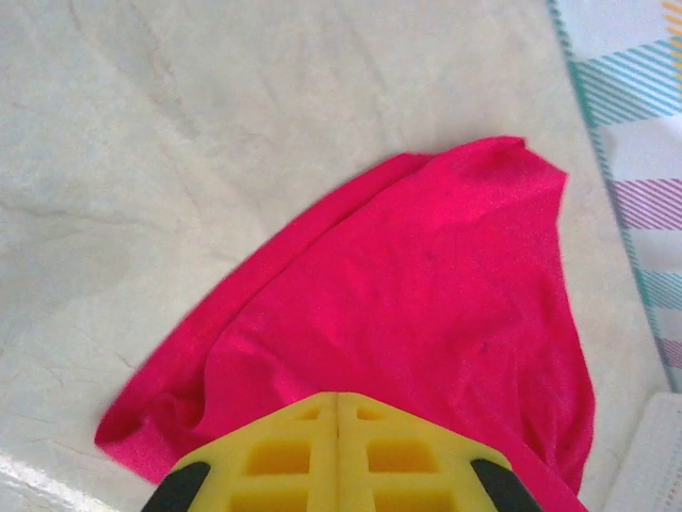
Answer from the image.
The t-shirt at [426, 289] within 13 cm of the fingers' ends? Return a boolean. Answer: false
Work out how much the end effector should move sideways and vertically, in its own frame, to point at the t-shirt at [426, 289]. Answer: right by 7.9 cm / down by 11.1 cm
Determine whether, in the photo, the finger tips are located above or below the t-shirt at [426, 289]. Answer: below
